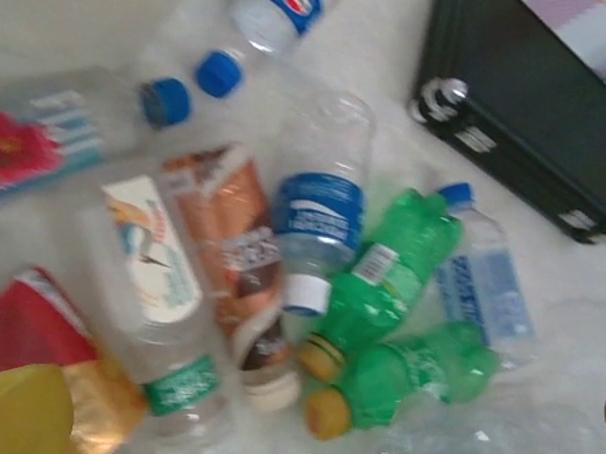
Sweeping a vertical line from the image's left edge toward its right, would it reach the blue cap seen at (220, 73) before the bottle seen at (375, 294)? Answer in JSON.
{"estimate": "yes"}

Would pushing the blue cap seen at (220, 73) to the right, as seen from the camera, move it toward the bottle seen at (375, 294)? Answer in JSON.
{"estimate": "yes"}

